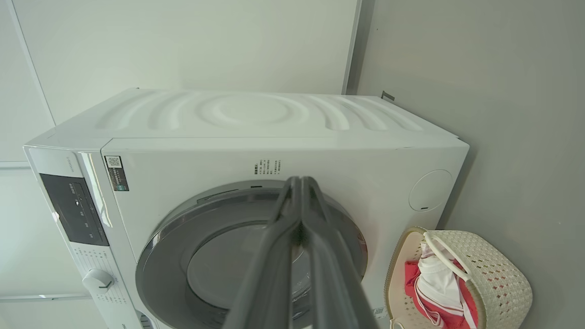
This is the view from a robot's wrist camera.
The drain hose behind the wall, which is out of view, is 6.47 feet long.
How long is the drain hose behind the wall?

The drain hose is 6.47 feet long.

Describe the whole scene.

A white front-loading laundry machine with a dark round door and a dark control panel appears sideways in the view. A dark gripper reaches up from the bottom edge in front of the door. To the right, a cream-coloured basket with small holes holds red and white fabric against a plain grey surface.

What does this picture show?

It shows a white front-loading laundry machine turned sideways in the frame, with a gripper in front of it and a basket of red and white cloth nearby.

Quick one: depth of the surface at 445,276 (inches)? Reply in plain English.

18.0 in.

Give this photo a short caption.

Washing machine and laundry basket

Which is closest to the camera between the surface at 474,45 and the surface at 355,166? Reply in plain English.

The closer one is the surface at 355,166.

